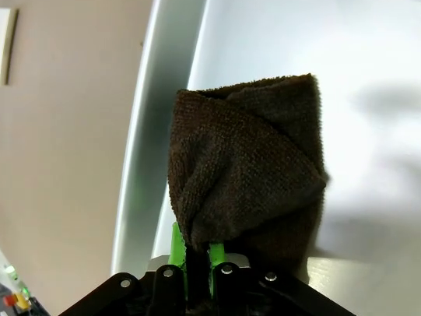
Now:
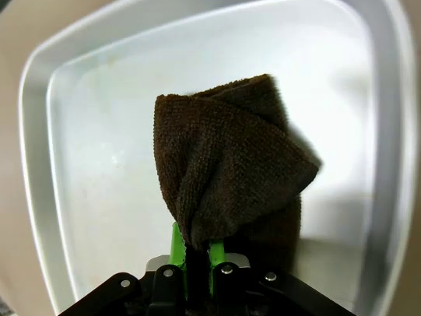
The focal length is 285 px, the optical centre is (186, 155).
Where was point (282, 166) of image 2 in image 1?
moved
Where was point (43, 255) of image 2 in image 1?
[116, 225]
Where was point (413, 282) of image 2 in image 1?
out of view
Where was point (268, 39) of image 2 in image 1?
out of view
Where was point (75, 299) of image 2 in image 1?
hidden
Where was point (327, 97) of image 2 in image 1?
out of view
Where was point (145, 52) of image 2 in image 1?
out of view
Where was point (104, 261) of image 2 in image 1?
hidden
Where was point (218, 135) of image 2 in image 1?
moved
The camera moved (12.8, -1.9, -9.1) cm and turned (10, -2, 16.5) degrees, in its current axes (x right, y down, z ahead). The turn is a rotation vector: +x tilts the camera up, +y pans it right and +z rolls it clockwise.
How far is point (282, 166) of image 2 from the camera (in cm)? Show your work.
In image 1: it moved, so can't triangulate
Estimated depth ≈ 12.0 cm
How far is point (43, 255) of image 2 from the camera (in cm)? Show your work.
In image 1: (116, 225)
Lens distortion: too large to triangulate
Estimated depth ≈ 25.7 cm
